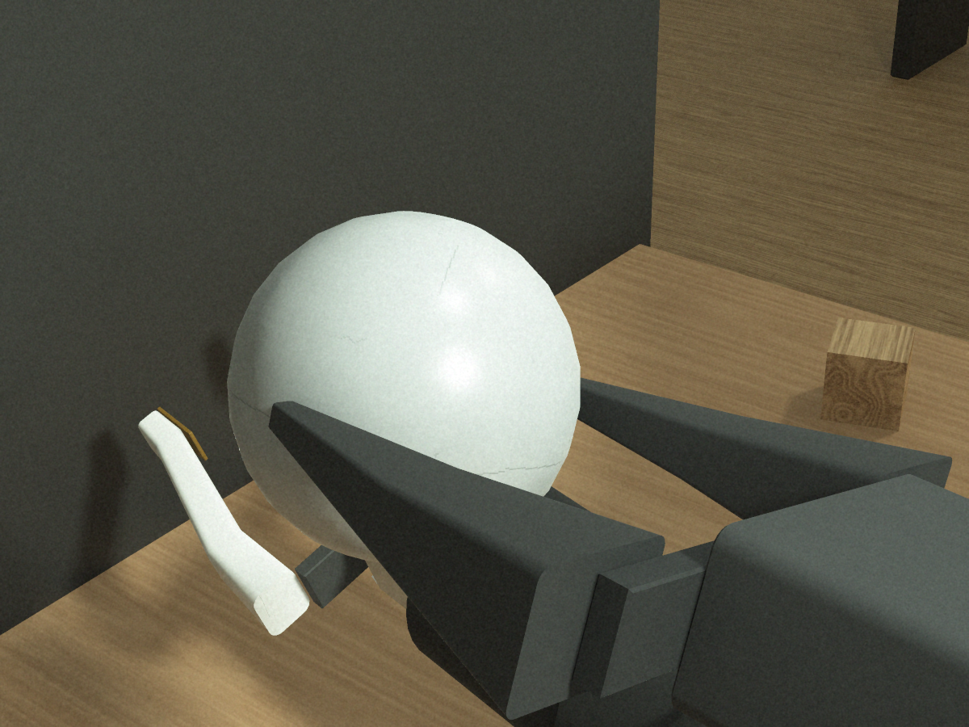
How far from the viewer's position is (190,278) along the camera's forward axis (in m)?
0.68

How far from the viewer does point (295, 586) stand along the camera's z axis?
54.8cm

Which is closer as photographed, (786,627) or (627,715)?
(786,627)

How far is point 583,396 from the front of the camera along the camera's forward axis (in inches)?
12.67

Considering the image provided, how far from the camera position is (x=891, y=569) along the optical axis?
0.739 ft

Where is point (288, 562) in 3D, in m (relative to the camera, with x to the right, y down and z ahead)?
(-0.084, 0.085, 0.694)

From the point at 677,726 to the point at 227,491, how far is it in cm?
35.7

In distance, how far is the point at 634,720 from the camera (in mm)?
439

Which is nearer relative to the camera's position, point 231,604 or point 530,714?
point 530,714

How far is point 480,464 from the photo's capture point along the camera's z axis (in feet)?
0.92

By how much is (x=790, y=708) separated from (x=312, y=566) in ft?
1.10

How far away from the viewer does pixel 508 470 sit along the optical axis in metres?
0.28

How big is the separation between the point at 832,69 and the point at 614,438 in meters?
3.18

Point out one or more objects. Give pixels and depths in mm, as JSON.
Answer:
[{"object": "ball", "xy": [405, 359], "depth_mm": 275}]

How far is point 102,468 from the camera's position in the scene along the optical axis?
0.67m

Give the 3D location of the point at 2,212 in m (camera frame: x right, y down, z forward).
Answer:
(-0.177, -0.056, 0.593)

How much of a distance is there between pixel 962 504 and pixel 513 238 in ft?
2.00

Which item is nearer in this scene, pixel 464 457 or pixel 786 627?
pixel 786 627
